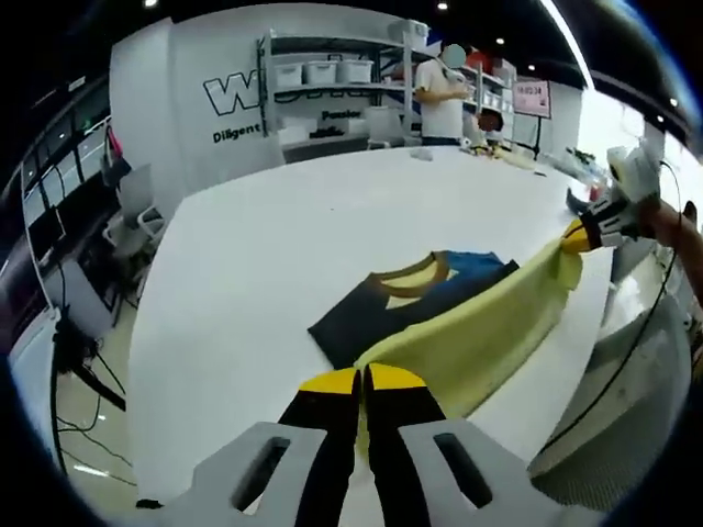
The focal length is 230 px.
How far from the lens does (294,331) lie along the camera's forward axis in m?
0.276

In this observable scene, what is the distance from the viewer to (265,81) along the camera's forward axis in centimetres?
172.3

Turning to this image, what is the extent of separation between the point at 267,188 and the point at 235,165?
15.76 inches

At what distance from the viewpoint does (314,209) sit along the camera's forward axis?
551 mm

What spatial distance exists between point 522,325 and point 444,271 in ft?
0.540

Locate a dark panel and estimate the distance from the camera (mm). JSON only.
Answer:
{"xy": [368, 318], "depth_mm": 282}

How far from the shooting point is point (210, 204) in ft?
2.176

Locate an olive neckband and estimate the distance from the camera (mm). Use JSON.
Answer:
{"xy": [404, 275], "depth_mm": 346}

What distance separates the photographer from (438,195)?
23.69 inches

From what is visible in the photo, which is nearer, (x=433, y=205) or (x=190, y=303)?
(x=190, y=303)

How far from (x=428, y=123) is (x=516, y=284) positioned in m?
1.622

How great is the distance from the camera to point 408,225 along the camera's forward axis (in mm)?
471

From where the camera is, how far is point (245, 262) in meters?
0.393

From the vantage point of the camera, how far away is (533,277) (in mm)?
188

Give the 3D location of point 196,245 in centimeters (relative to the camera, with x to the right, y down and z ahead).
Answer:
(-38.0, -4.2, 45.6)

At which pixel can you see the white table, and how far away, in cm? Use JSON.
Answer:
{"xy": [253, 253], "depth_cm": 41.5}

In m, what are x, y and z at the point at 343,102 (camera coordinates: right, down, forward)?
(-0.165, -1.970, 2.370)

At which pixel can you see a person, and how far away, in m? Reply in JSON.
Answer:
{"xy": [439, 92], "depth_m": 1.202}

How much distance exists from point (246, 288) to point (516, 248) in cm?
51.1

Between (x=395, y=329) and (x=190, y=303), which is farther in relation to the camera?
(x=190, y=303)

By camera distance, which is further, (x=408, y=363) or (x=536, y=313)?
(x=536, y=313)
